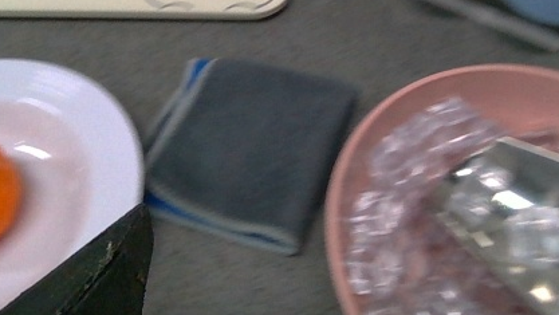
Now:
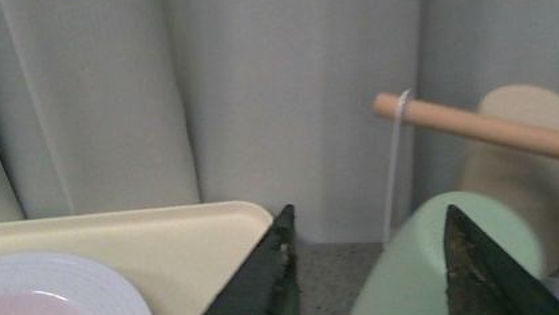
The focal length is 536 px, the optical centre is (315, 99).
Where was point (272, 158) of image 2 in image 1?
out of view
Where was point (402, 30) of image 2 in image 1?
out of view
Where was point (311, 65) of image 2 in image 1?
out of view
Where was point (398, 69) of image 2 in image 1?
out of view
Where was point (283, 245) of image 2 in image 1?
on the gripper
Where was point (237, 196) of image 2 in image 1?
out of view
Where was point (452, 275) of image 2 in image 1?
on the gripper
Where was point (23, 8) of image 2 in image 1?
out of view
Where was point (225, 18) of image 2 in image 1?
out of view
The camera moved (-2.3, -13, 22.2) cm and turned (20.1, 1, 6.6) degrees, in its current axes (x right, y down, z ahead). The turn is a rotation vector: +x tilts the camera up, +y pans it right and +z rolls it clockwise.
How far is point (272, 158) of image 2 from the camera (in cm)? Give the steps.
Match in image 1: out of view, so can't triangulate
Depth by eye ≈ 40.5 cm
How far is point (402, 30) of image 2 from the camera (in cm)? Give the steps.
Match in image 1: out of view, so can't triangulate
Depth by eye ≈ 34.7 cm
